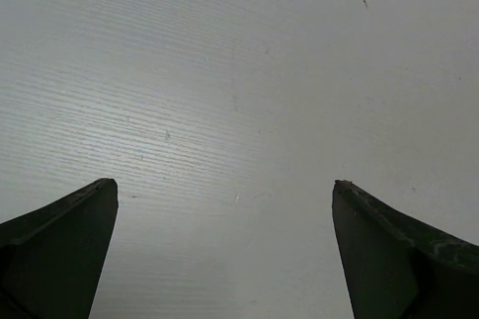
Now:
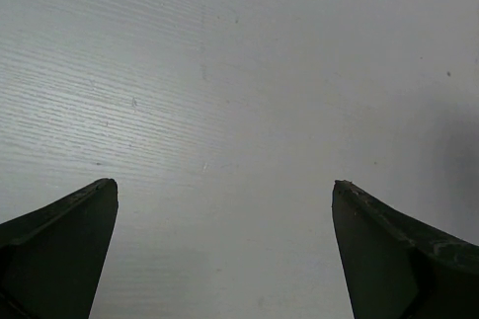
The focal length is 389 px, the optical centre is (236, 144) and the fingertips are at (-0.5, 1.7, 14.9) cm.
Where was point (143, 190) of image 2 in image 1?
[176, 221]
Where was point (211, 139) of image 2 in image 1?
[243, 169]
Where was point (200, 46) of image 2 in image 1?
[231, 78]
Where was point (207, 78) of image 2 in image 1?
[239, 109]
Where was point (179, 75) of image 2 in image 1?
[211, 107]
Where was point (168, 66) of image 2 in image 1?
[200, 99]
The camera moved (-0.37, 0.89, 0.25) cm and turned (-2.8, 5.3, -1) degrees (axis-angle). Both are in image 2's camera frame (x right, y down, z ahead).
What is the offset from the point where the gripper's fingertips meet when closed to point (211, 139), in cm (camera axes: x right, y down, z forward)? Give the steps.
Match in image 1: (243, 169)
Lens distortion: small
Without the rotation = (243, 169) rotated by (2.8, -5.3, 1) degrees = (207, 150)
Shift in y = 150 - 139 = 11 px
Pixels from centre = 150 - 144 = 6 px
Depth = (focal length * move down - pixels from centre * move ahead) / shift = (389 * 0.89 - 6 * 0.25) / 11 = (346.21 - 1.5) / 11 = 344.71 / 11 = 31.3 cm
Right of the camera = (x - centre x) * depth / focal length = (211 - 236) * 31.3 / 389 = -2.0 cm
Down from the camera = (y - centre y) * depth / focal length = (139 - 144) * 31.3 / 389 = -0.4 cm
From the fingertips = (right, down, depth) - fingertips = (-2.0, -0.4, 31.3) - (-0.5, 1.7, 14.9) = (-1.5, -2.1, 16.4) cm
Between the fingers? no
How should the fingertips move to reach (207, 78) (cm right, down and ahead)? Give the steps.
Match in image 1: (239, 109)
Lens distortion: small
Without the rotation = (239, 109) rotated by (2.8, -5.3, 1) degrees = (204, 89)
Shift in y = 89 - 78 = 11 px
Pixels from centre = 89 - 144 = -55 px
Depth = (focal length * move down - pixels from centre * move ahead) / shift = (389 * 0.89 - (-55) * 0.25) / 11 = (346.21 - (-13.75)) / 11 = 359.96 / 11 = 32.7 cm
Right of the camera = (x - centre x) * depth / focal length = (207 - 236) * 32.7 / 389 = -2.4 cm
Down from the camera = (y - centre y) * depth / focal length = (78 - 144) * 32.7 / 389 = -5.5 cm
From the fingertips = (right, down, depth) - fingertips = (-2.4, -5.5, 32.7) - (-0.5, 1.7, 14.9) = (-1.9, -7.2, 17.8) cm
Between the fingers? no
